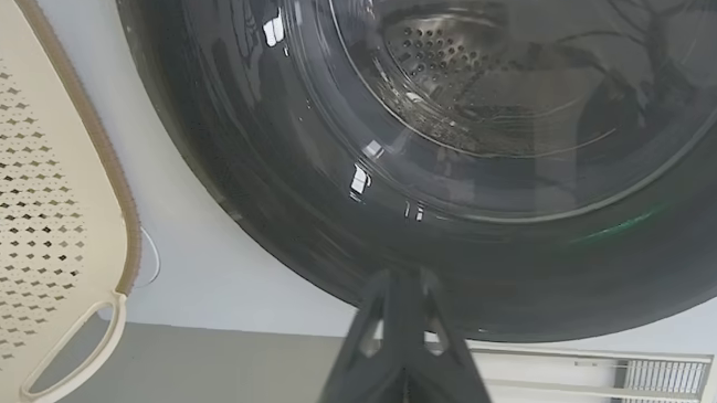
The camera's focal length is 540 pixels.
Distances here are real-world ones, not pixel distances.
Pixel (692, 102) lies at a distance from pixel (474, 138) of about 0.15 m.
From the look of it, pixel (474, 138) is 0.40 m from the camera.
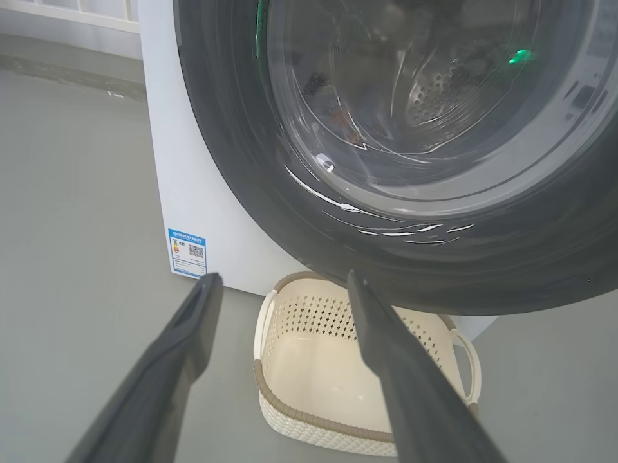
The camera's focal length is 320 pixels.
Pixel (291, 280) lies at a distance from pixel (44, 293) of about 0.44 m.
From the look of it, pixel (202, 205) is 0.48 m from the camera.
